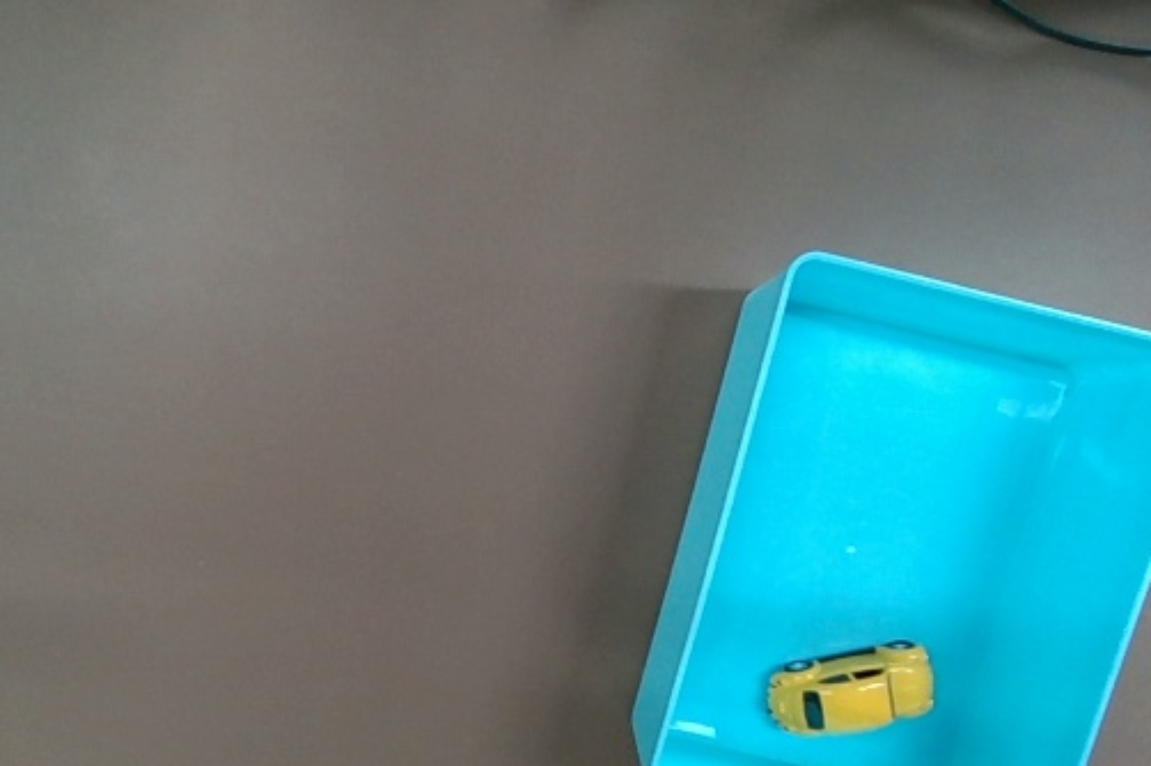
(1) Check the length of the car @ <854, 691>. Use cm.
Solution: 10.6
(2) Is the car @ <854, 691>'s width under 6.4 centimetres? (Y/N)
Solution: Y
